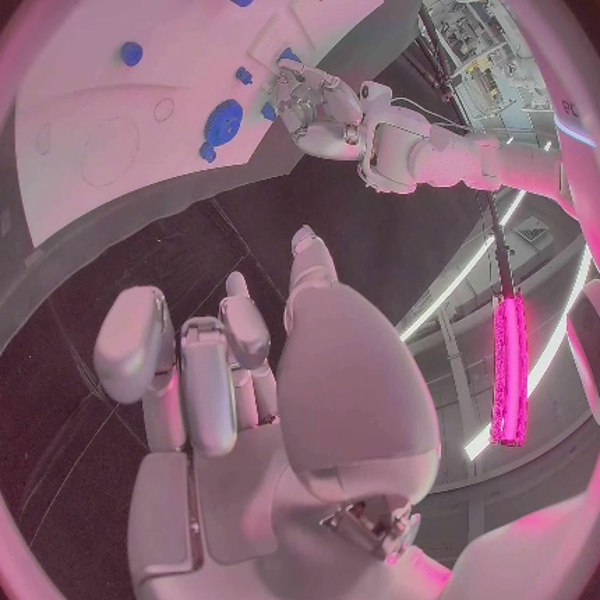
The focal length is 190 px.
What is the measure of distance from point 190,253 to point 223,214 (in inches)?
12.17

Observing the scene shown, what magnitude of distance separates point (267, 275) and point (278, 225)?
0.829ft

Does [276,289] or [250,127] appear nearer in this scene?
[250,127]

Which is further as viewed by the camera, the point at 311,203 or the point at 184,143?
the point at 311,203

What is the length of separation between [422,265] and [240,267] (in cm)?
116.2

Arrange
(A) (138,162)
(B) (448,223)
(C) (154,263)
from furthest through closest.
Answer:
(B) (448,223)
(C) (154,263)
(A) (138,162)

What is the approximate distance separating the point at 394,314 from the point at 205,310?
1.177 m

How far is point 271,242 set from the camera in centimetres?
107.3

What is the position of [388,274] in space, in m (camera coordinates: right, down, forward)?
(0.570, -0.136, 1.140)

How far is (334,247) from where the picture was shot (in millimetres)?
1082

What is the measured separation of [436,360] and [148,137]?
3.181 metres

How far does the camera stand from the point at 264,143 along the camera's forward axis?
376 mm

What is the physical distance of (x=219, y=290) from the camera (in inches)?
33.94

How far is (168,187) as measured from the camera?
0.738 ft

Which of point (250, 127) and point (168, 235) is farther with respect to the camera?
point (168, 235)

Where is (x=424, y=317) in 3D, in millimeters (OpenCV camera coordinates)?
(1588, 161, 2098)

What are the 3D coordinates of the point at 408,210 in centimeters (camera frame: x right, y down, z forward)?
(66.2, -44.3, 100.4)

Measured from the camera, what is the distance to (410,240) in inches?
42.03

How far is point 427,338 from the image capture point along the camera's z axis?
2470 mm

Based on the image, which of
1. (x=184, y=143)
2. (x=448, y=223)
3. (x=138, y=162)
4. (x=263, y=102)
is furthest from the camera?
(x=448, y=223)

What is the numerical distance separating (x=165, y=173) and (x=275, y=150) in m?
0.345

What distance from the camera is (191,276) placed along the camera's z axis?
782 millimetres

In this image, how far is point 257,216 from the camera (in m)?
1.019
